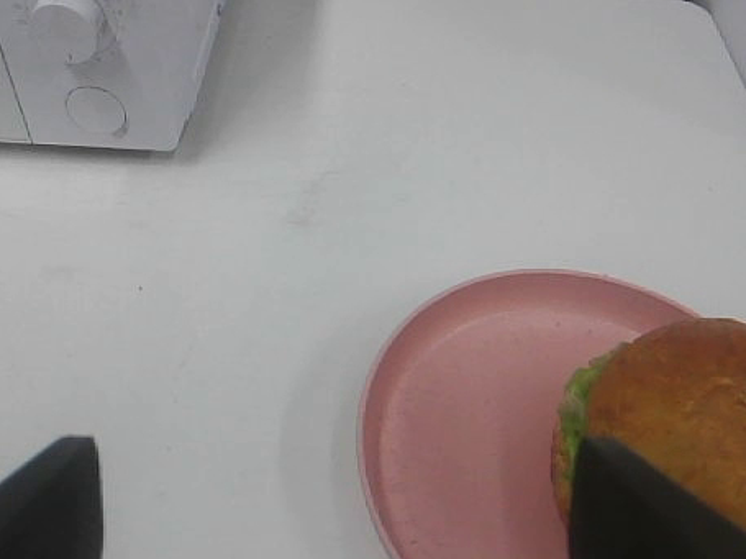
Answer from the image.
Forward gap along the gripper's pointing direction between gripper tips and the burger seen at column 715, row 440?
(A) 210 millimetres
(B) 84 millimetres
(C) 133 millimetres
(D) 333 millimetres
(C)

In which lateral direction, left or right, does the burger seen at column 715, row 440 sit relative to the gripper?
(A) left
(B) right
(B)

